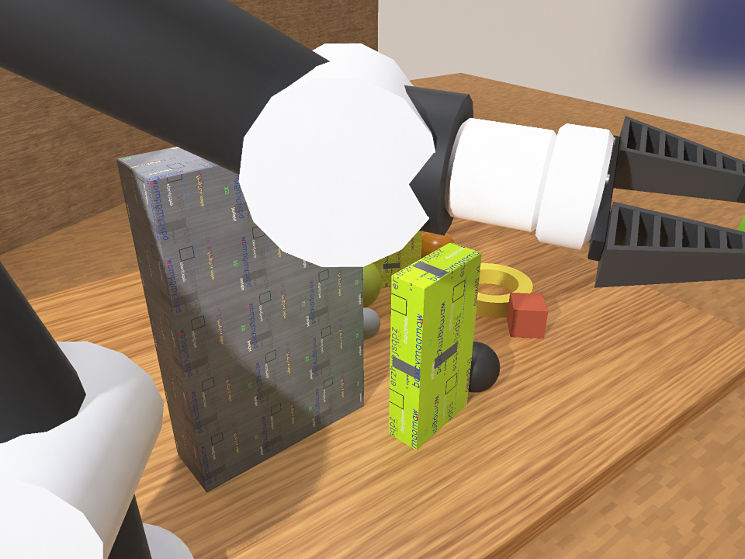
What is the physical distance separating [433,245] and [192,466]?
1.592 ft

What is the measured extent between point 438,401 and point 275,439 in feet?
0.543

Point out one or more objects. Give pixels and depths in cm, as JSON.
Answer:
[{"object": "box", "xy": [237, 319], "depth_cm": 51.0}]

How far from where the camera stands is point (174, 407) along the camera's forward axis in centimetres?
55.7

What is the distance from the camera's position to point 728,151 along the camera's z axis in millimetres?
4178

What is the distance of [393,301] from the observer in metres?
0.551

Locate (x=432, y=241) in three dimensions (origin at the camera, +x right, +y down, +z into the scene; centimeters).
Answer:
(9.0, -5.7, 91.6)

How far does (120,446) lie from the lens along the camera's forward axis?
35.8 centimetres

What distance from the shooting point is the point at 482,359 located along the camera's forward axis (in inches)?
25.94

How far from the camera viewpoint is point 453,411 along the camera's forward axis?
64.8cm

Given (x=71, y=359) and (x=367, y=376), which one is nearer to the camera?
(x=71, y=359)

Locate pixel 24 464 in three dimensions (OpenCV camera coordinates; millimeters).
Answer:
(-176, 94, 308)

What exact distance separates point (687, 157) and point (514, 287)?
0.546 metres

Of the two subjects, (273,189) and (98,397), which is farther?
(98,397)

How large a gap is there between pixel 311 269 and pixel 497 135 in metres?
0.261

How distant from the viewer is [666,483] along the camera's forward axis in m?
1.609

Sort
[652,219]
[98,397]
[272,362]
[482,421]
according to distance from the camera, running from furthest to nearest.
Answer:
1. [482,421]
2. [272,362]
3. [98,397]
4. [652,219]

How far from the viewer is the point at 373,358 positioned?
746mm
